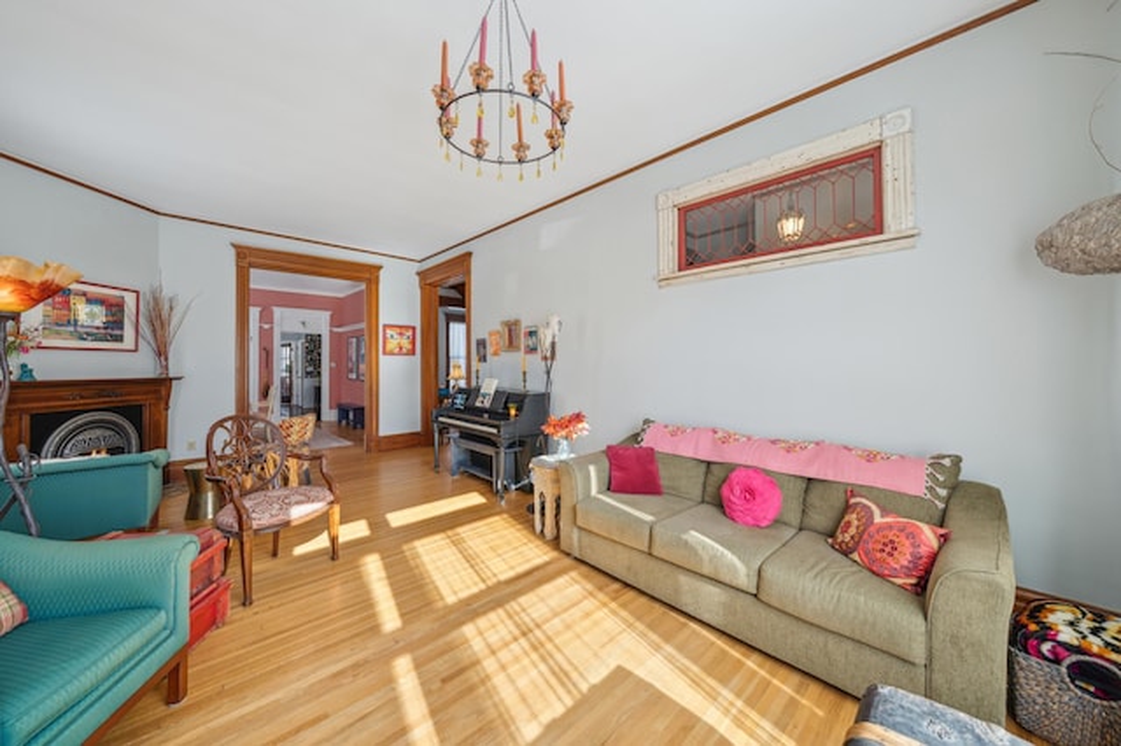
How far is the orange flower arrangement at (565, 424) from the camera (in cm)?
331.2
